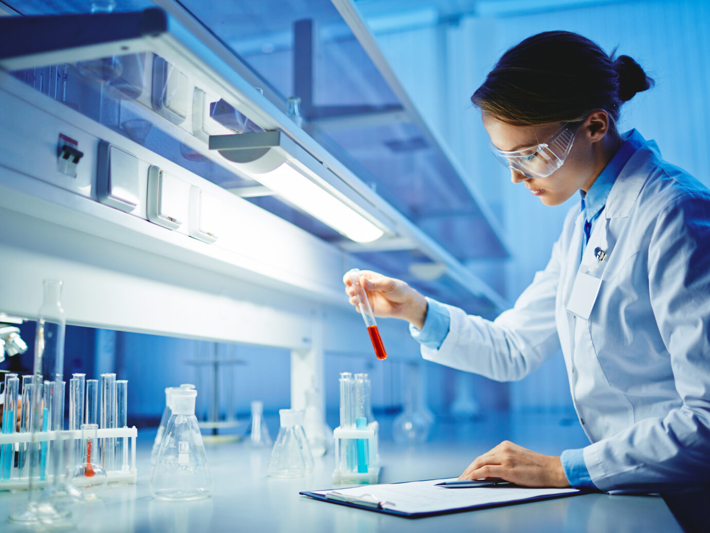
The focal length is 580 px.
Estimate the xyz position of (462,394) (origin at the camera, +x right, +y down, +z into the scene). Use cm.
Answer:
(83, 99, 446)

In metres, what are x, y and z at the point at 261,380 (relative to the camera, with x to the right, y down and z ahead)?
(-0.63, 0.77, 3.89)

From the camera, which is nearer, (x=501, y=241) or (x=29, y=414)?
(x=29, y=414)

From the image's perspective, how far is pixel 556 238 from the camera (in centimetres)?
444

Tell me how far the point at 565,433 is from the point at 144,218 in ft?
7.40

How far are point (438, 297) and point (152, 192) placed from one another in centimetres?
259

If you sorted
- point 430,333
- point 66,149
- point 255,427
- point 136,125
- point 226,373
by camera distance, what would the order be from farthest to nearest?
point 226,373
point 255,427
point 430,333
point 136,125
point 66,149

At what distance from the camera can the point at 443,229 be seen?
3.03 m

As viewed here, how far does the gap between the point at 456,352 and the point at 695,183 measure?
684mm

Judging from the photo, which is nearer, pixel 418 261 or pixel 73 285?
pixel 73 285

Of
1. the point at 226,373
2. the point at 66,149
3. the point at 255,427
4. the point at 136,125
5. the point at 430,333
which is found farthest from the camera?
the point at 226,373

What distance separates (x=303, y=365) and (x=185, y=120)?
1.26 metres

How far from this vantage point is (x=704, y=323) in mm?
942

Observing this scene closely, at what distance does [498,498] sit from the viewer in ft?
3.10

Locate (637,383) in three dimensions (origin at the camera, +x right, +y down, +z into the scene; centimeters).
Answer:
(54, 22, 111)

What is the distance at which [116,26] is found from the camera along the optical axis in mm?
649

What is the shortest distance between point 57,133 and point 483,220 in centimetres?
240

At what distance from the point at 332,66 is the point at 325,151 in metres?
0.55

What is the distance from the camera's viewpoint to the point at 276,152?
1.00 meters

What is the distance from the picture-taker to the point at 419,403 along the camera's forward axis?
3416 mm

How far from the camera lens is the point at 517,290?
4578mm

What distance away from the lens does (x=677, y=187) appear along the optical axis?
1.06 m
